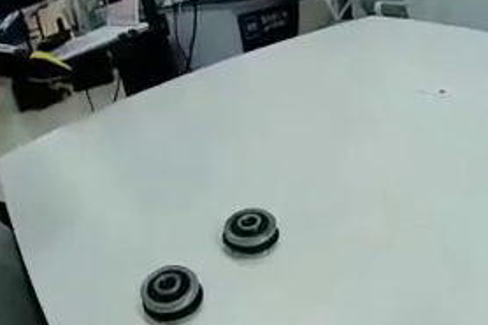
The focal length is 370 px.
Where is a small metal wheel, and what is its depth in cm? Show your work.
Location: (172, 292)
Edge pixels: (144, 307), (198, 280)
Apparent span = √((198 - 144)² + (307 - 280)²) = 60 px
Real span ≈ 4.1 cm
Depth = focal length × real span / apparent span = 370 × 4.1 / 60 = 25.3 cm
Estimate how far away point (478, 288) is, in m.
0.200
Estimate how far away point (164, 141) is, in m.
0.496
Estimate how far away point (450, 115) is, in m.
0.414
